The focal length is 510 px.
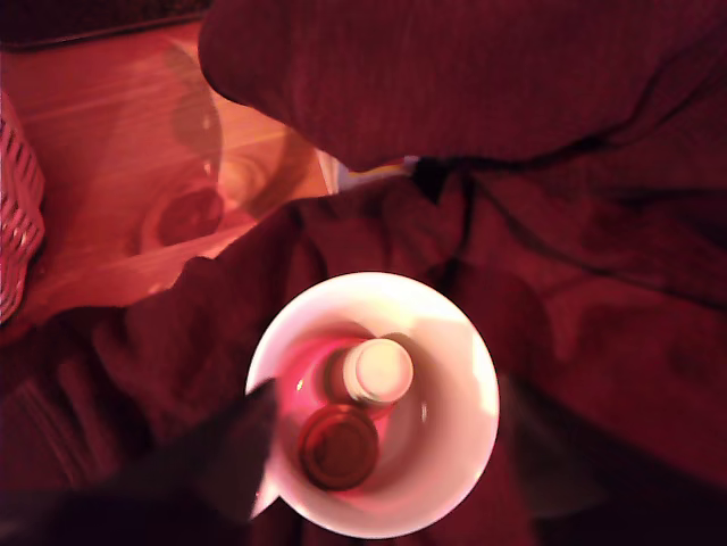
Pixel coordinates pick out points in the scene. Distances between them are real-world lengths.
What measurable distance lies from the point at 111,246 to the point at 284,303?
9.6cm

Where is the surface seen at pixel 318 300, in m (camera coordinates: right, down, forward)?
(-0.016, 0.008, 0.174)

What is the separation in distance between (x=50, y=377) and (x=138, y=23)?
0.205 metres

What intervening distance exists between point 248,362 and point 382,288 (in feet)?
0.285

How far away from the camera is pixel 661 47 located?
0.617ft

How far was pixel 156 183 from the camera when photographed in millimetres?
274

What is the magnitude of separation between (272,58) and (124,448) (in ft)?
0.557

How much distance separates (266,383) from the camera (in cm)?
12.4

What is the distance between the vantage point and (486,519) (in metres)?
0.226

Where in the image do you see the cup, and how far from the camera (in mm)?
(454,454), 172 mm

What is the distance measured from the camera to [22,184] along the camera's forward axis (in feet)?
0.726

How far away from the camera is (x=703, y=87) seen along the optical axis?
0.706 feet

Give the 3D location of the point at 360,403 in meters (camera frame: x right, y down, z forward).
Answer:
(-0.002, 0.048, 0.196)

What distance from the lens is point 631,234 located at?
0.876 feet

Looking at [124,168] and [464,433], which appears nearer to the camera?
[464,433]

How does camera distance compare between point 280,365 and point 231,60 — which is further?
point 231,60

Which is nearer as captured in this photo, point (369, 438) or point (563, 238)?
point (369, 438)

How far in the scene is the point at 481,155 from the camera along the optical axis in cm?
19.2
